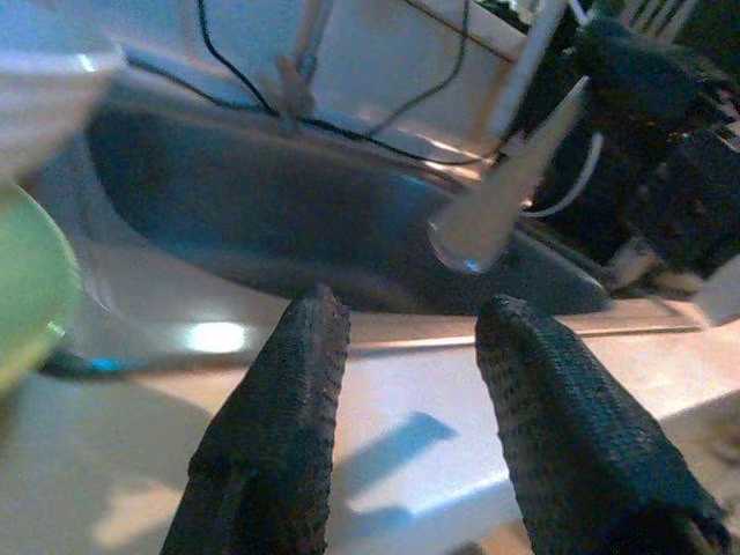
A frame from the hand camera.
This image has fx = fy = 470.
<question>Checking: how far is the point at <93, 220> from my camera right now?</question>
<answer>8.2 inches</answer>
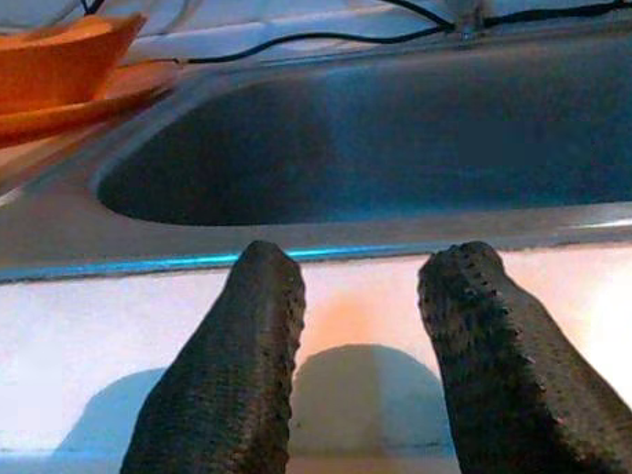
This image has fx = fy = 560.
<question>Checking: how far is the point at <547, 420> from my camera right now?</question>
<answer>2.4 inches</answer>
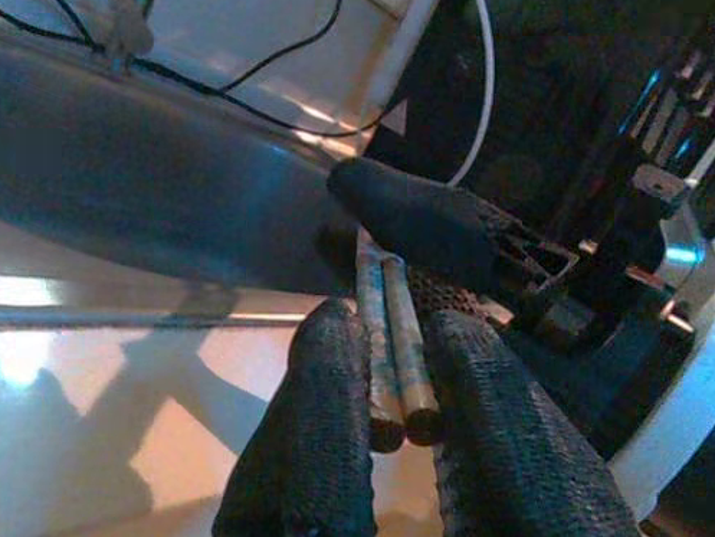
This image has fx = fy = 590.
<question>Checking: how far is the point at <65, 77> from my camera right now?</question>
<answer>19.1 inches</answer>
